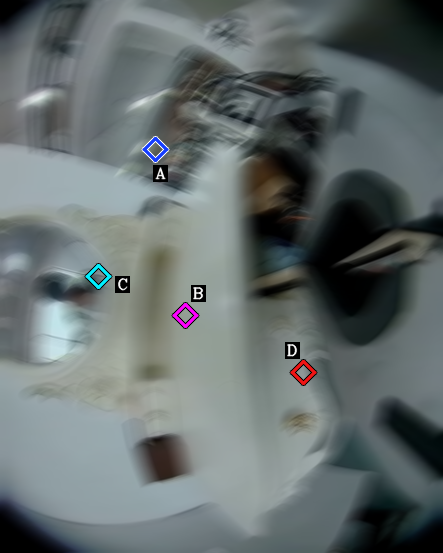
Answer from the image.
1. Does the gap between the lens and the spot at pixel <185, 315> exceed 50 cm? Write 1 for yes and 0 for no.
0
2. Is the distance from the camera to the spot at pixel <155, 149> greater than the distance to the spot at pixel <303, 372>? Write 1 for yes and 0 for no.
1
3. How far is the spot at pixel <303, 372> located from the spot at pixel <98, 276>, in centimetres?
59.8
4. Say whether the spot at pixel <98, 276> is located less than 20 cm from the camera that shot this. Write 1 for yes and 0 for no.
0
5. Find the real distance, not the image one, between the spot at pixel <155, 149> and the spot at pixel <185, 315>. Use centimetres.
532.5
